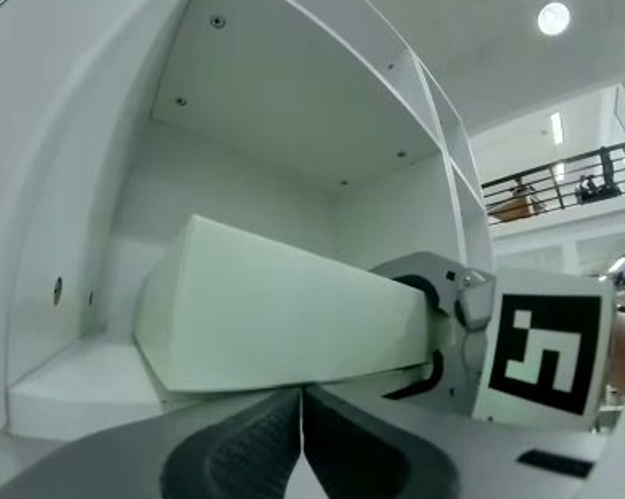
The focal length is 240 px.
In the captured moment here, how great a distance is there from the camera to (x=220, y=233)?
94mm

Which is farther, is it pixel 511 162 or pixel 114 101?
pixel 511 162

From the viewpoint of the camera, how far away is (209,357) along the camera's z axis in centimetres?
8.4

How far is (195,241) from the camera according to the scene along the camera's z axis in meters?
0.09

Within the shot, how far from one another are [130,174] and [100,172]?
0.592 ft

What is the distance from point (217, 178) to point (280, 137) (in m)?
0.12

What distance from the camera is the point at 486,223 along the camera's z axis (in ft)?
1.74

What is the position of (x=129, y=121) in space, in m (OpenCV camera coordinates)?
(-0.152, -0.111, 0.161)

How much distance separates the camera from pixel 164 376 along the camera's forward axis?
7.5 centimetres

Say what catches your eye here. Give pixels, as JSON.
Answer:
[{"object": "shelf board", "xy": [87, 389]}]

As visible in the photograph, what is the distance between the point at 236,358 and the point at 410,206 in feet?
1.22

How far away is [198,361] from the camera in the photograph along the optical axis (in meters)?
0.08

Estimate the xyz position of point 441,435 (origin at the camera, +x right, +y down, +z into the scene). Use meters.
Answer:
(0.038, 0.053, 0.055)

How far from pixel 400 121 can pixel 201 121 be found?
0.935 ft

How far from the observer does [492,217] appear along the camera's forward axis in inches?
155.09

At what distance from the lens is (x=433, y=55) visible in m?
2.61

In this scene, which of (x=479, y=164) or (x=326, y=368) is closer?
(x=326, y=368)

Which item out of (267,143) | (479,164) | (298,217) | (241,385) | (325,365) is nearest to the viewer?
(241,385)
